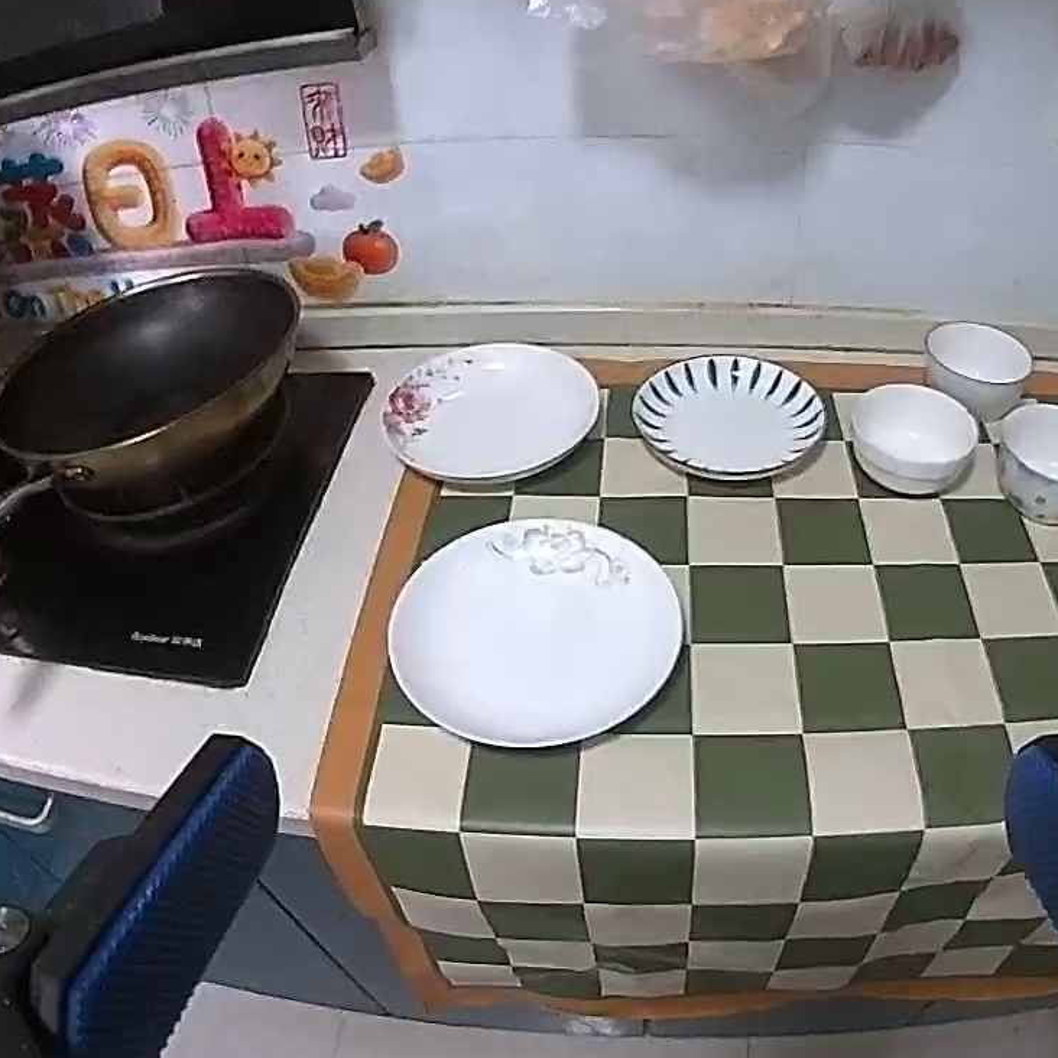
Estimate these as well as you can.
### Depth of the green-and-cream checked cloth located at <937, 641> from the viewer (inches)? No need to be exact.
Looks like 25 in.

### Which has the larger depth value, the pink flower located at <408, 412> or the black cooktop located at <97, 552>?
The pink flower, it's more distant.

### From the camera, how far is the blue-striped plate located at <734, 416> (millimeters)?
Around 852 mm.

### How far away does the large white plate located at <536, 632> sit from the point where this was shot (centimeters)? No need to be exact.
Looks like 66 cm.

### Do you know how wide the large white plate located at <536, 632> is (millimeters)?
Just about 216 mm.

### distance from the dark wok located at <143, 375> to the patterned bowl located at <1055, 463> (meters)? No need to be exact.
It comes to 0.88 m.

